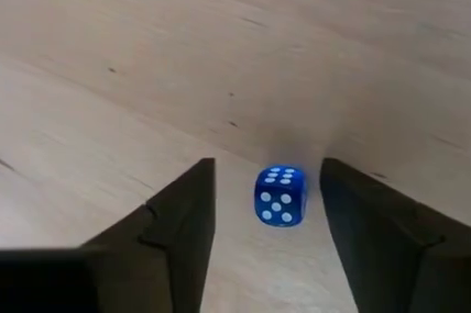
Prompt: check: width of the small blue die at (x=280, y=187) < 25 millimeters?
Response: Yes

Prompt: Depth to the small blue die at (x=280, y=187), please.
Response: 9.7 centimeters

